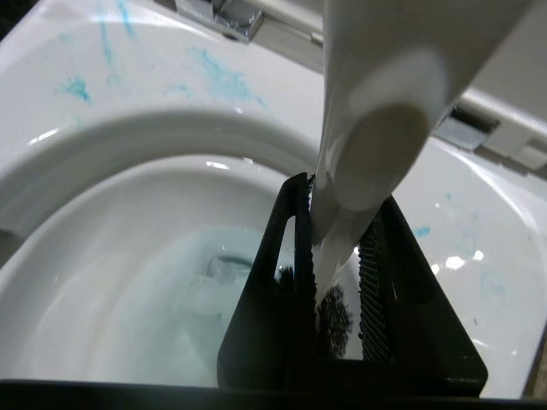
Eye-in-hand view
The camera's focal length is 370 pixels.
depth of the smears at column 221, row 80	253 mm.
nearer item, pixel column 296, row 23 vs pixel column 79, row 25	Pixel column 296, row 23.
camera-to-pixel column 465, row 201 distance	233 mm.
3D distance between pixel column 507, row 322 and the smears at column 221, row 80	240 mm.
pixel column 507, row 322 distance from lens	212 mm.
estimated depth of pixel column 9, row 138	235 mm.
